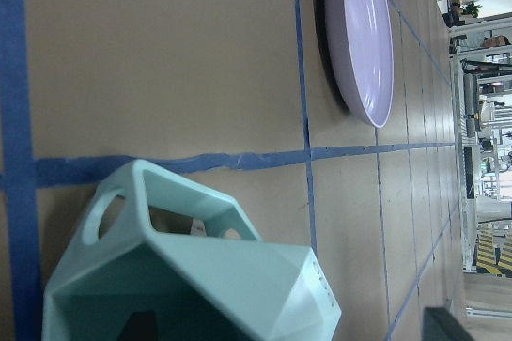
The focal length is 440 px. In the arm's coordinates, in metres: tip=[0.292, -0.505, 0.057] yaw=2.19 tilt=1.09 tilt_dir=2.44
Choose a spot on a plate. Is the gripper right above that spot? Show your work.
Plate: pixel (358, 23)
Spot straight below the gripper: (287, 318)
Offset right in the picture ≈ 0.320 m
Offset up in the picture ≈ 0.245 m
Picture right, in the arm's axes = (cos(yaw), sin(yaw)) = (cos(2.19), sin(2.19)) = (-0.580, 0.814)
Picture up, in the arm's axes = (-sin(yaw), cos(yaw)) = (-0.814, -0.580)
Move = offset right × picture right + offset up × picture up = 0.320 × (-0.580, 0.814) + 0.245 × (-0.814, -0.580) = (-0.385, 0.118) m
New position = tip + move = (0.292, -0.505) + (-0.385, 0.118) = (-0.093, -0.387) m
Length of the move = √((-0.385)² + 0.118²) = 0.403 m
Lined up (within 0.02 m)? 0.403 ≥ 0.02, so no
